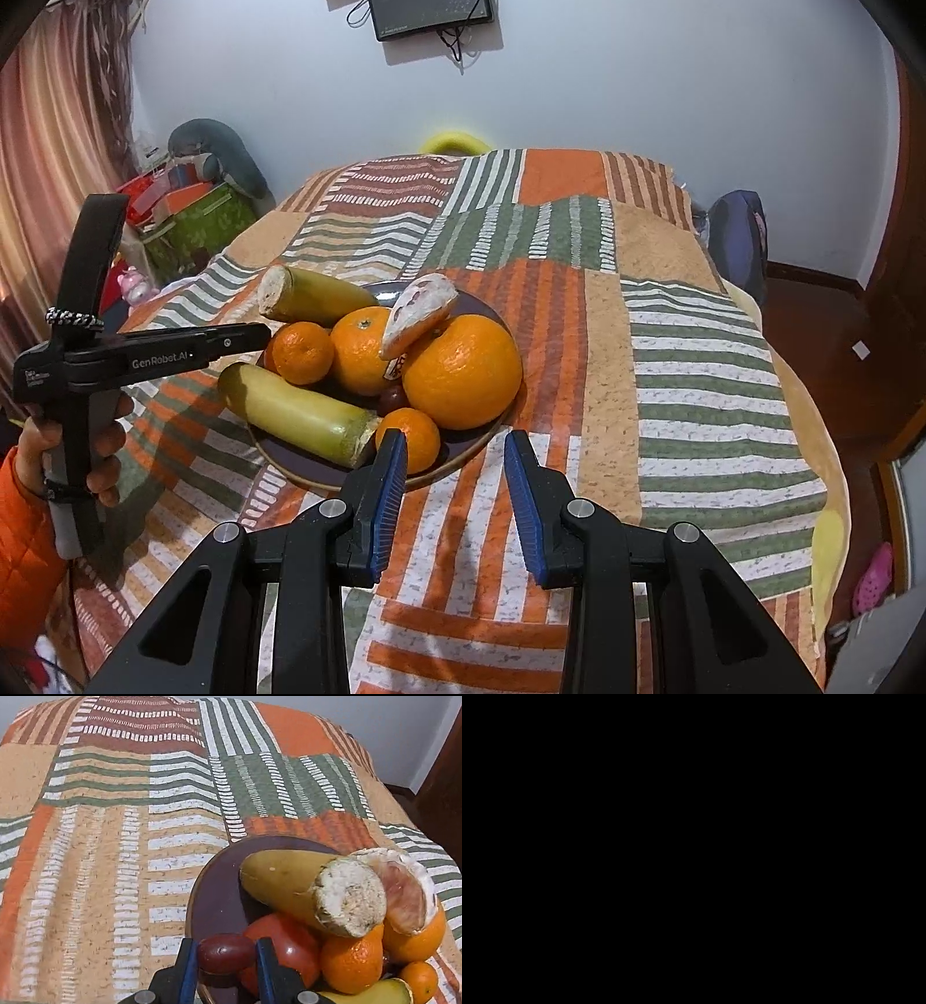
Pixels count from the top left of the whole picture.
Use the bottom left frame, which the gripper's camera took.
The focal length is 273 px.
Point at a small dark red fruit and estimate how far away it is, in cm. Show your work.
Location: (225, 952)
Edges: (226, 933), (226, 975)
Span in the image = 975 - 933 = 42 px
Real span ≈ 2.0 cm
Depth = focal length · real span / span in the image = 273 · 2.0 / 42 = 13.0 cm
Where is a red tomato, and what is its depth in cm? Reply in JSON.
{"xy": [286, 947], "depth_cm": 12.8}
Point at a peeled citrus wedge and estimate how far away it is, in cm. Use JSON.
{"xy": [401, 892], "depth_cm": 15.4}
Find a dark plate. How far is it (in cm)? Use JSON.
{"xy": [220, 892], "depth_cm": 18.2}
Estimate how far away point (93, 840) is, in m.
0.210
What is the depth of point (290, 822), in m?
0.284
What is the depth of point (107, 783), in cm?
25.7
